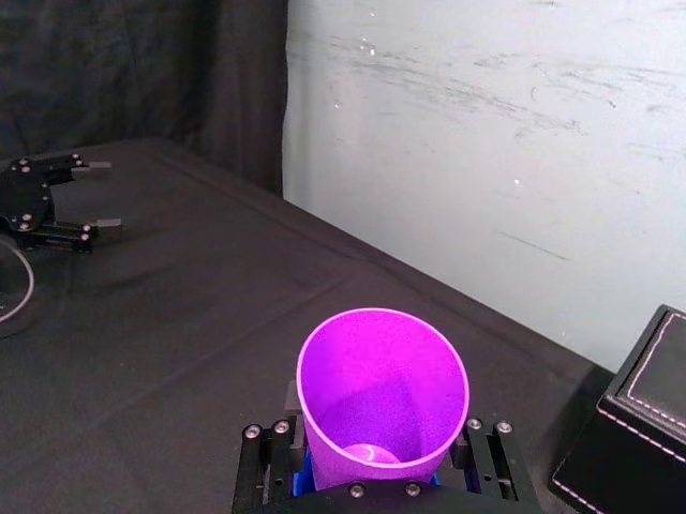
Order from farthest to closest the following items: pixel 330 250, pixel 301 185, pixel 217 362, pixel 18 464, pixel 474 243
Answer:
pixel 301 185
pixel 474 243
pixel 330 250
pixel 217 362
pixel 18 464

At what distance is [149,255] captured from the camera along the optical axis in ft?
1.59

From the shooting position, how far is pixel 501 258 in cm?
70.6

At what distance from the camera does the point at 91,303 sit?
1.336 feet

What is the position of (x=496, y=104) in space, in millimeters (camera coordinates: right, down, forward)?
(221, -236, 622)

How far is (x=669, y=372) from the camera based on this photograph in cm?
24.8

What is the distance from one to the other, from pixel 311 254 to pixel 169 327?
0.18 metres

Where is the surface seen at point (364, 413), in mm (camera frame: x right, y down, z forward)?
(8, 68, 191)

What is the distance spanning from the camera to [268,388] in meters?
0.34

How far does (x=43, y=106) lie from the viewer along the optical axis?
0.68 meters

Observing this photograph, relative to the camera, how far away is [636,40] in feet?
1.58

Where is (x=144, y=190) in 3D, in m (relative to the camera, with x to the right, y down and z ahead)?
(-0.304, -0.111, 0.629)

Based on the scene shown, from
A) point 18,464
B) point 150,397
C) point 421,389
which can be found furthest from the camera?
point 150,397

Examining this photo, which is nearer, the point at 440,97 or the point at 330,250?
the point at 330,250

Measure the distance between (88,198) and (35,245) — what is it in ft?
0.92

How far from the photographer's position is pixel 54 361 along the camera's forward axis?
344 mm

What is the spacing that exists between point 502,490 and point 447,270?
675 mm

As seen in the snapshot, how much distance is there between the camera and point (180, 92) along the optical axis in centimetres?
80.5

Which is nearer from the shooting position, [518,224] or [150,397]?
[150,397]

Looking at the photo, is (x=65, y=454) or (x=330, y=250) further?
(x=330, y=250)

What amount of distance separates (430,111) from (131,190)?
49.0cm

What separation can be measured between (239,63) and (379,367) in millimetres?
803

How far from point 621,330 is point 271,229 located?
1.698ft
